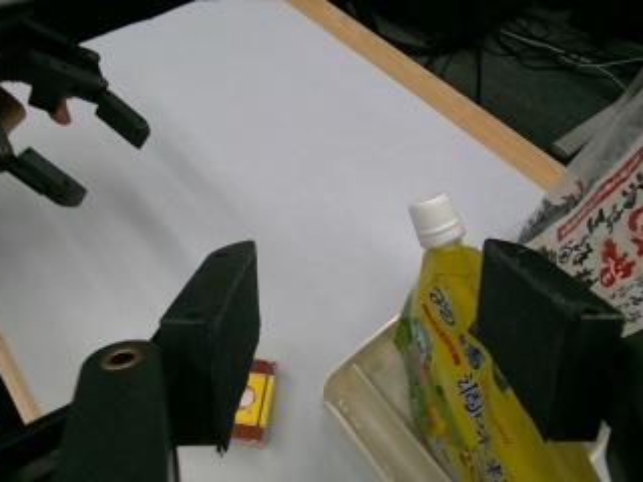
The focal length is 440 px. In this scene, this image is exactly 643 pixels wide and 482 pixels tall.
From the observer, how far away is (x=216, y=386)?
0.071m

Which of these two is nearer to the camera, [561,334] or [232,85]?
[561,334]

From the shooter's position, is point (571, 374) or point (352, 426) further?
point (352, 426)

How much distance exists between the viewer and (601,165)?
26.8 centimetres

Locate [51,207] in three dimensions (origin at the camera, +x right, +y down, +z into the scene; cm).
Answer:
(-26.4, -3.3, 43.1)

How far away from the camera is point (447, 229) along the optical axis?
193mm

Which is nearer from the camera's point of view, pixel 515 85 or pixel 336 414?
pixel 336 414

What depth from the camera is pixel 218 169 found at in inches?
18.51

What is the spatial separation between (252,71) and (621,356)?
22.23 inches

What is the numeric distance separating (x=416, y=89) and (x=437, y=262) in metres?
0.450

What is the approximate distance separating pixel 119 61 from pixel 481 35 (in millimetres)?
1629

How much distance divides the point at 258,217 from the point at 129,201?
130 millimetres

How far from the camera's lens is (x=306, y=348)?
370 millimetres

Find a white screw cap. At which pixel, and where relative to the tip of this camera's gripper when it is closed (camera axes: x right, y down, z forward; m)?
(437,221), offset (0.040, -0.015, 0.081)

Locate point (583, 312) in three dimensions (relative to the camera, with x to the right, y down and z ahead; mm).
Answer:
(42, 11, 68)

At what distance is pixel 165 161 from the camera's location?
0.472 meters

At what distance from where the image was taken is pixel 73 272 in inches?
15.60

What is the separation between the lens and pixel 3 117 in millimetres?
314
